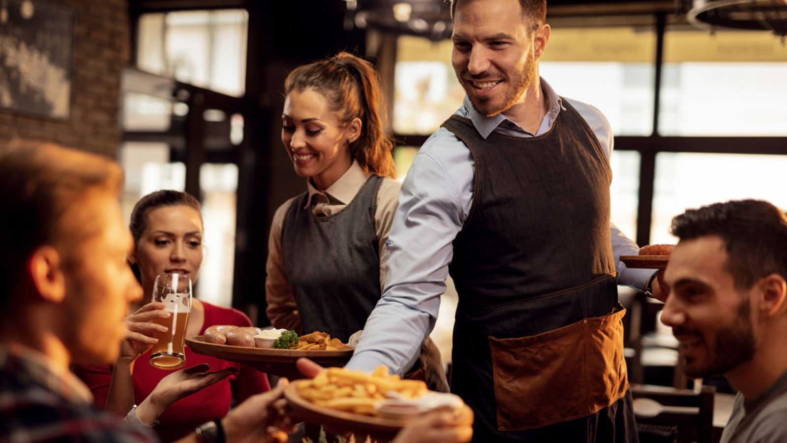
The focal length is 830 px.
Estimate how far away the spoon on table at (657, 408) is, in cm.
288.3
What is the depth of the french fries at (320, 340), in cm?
195.4
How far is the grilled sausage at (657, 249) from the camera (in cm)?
198.8
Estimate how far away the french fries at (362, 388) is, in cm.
129.6
